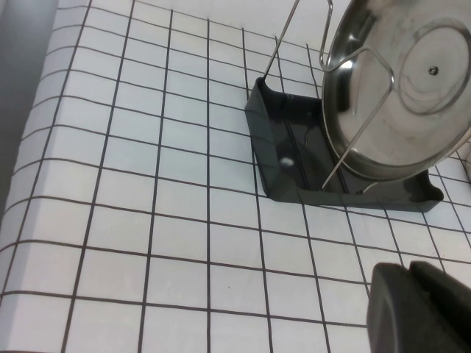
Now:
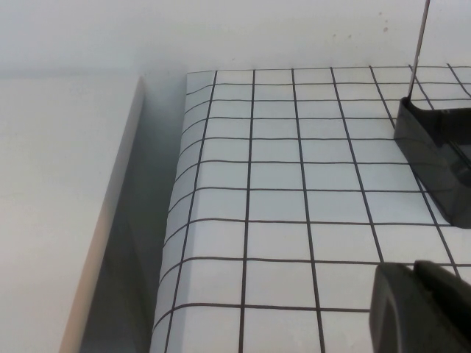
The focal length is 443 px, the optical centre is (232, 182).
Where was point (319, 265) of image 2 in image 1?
[158, 218]
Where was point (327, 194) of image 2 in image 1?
[178, 153]
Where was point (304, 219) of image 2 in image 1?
[153, 174]
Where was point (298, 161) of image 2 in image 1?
[159, 115]
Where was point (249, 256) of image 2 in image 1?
[97, 201]
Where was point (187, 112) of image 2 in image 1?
[55, 30]
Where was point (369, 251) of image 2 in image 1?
[201, 211]
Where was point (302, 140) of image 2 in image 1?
[166, 93]
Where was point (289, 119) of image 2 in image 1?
[159, 68]
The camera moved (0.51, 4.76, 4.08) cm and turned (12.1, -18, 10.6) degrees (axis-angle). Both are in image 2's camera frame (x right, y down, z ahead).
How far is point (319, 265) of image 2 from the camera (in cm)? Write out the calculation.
Same point in image 1: (158, 218)
Lens distortion: small
With the camera's turn undone = (158, 218) rotated by (-12.1, 18, -10.6) degrees = (315, 316)
Disparity in y = 316 − 265 = 51 px
Pixels from centre = 316 − 182 = 134 px
Depth = (focal length × move down − pixels from centre × move ahead) / disparity = (443 × 4.76 − 134 × 4.08) / 51 = (2108.68 − 546.72) / 51 = 1561.96 / 51 = 30.6 cm
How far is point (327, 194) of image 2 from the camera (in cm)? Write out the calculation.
Same point in image 1: (178, 153)
Lens distortion: small
With the camera's turn undone = (178, 153) rotated by (-12.1, 18, -10.6) degrees = (323, 245)
Disparity in y = 245 − 194 = 51 px
Pixels from centre = 245 − 182 = 63 px
Depth = (focal length × move down − pixels from centre × move ahead) / disparity = (443 × 4.76 − 63 × 4.08) / 51 = (2108.68 − 257.04) / 51 = 1851.64 / 51 = 36.3 cm
